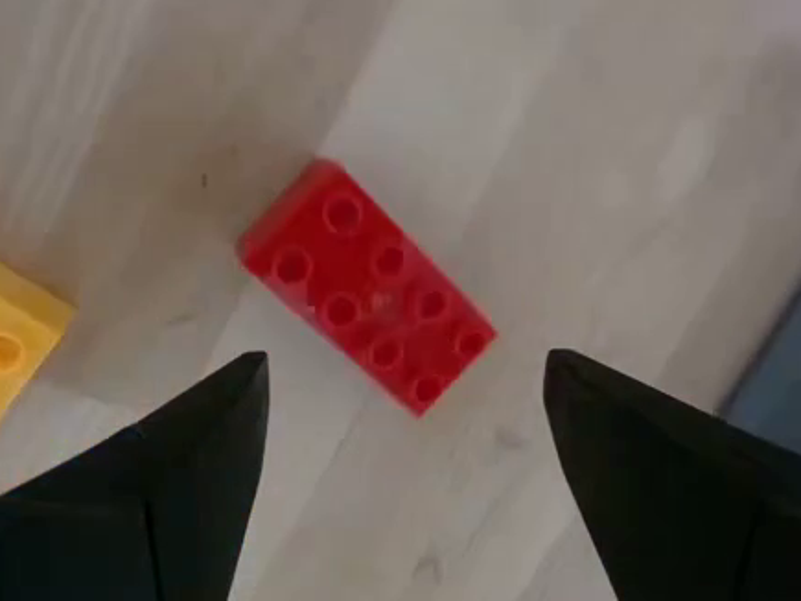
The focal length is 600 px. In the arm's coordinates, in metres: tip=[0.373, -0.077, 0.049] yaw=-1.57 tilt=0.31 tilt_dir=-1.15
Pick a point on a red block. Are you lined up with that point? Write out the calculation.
Red block: at (367, 284)
Going straight down, the gripper lands at: (348, 319)
Gap right in the picture ≈ 0.005 m
Gap up in the picture ≈ 0.007 m
Picture right, in the arm's axes = (cos(yaw), sin(yaw)) = (cos(-1.57), sin(-1.57)) = (0.001, -1.000)
Picture up, in the arm's axes = (-sin(yaw), cos(yaw)) = (1.000, 0.001)
Move = gap right × picture right + gap up × picture up = 0.005 × (0.001, -1.000) + 0.007 × (1.000, 0.001) = (0.007, -0.005) m
New position = tip + move = (0.373, -0.077) + (0.007, -0.005) = (0.380, -0.082) m
Distance to move = √(0.007² + (-0.005)²) = 0.009 m
Lined up (within 0.02 m)? 0.009 < 0.02, so yes
